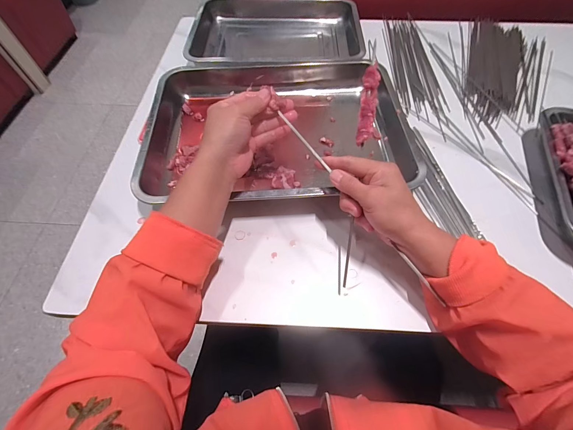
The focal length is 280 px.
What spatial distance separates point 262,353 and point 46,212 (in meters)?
1.235

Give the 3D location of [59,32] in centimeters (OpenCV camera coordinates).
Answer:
(-140.9, -113.3, 176.3)

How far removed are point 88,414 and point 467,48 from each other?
839 mm

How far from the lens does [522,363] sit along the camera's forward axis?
258 mm

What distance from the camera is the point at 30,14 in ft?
5.178

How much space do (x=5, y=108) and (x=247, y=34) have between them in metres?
1.589

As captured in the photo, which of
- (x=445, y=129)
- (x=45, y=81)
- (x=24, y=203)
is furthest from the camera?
(x=45, y=81)

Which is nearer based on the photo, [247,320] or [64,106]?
[247,320]

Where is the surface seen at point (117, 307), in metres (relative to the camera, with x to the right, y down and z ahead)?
(-0.152, 0.083, 0.255)

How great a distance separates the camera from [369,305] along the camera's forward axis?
1.099 ft

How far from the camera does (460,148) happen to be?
0.467 meters

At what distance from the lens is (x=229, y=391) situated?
1.594 feet

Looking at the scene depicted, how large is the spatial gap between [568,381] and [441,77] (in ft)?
1.729

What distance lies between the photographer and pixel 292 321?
0.328 m

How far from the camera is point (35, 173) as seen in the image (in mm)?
1349

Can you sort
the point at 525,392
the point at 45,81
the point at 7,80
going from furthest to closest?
the point at 45,81
the point at 7,80
the point at 525,392

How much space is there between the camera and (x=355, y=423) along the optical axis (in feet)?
0.795

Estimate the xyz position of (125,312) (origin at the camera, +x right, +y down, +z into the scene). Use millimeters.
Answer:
(-144, 87, 254)

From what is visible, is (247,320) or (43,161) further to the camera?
(43,161)

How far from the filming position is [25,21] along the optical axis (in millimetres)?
1551

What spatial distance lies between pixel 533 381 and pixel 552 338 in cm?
4.5

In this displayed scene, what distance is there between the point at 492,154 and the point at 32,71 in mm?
2207

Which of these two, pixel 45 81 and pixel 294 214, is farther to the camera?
pixel 45 81
